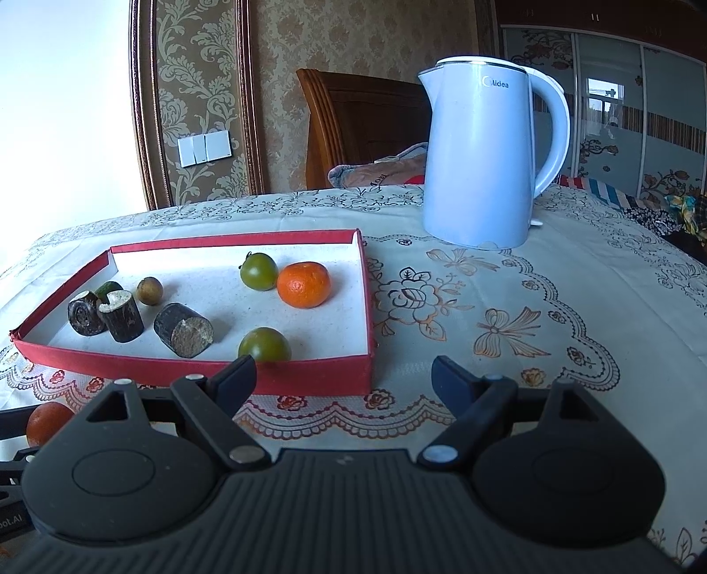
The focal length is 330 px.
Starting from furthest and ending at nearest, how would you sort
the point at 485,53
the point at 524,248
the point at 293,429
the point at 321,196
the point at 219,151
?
the point at 485,53 > the point at 219,151 > the point at 321,196 > the point at 524,248 > the point at 293,429

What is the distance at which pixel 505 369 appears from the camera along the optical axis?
196 millimetres

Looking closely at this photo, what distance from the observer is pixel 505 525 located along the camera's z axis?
0.117 ft

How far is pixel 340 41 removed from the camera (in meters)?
1.170

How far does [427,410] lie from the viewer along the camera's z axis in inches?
6.92

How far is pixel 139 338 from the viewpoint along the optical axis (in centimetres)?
23.9

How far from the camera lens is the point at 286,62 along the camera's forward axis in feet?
3.406

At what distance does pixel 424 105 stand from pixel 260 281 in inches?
67.95

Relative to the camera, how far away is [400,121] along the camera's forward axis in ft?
4.785

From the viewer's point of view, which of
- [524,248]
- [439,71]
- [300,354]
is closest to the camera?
[300,354]

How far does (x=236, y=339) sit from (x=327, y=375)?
0.094m

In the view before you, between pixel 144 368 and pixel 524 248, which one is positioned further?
pixel 524 248

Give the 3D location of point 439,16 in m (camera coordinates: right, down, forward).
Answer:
(0.641, -1.767, 1.615)

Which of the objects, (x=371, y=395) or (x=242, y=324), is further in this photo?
(x=242, y=324)

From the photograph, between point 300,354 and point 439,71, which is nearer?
point 300,354

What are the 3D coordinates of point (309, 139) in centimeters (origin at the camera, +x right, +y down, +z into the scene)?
(-13.4, -53.9, 118.5)

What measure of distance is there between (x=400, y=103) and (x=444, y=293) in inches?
57.84

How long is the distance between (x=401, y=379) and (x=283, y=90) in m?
1.192

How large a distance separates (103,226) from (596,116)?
12.469 feet

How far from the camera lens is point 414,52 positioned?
1.550m

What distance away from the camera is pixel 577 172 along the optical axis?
8.605ft

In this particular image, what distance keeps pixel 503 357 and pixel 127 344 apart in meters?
0.295

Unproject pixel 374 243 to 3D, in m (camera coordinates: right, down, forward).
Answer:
(0.035, -0.042, 0.386)
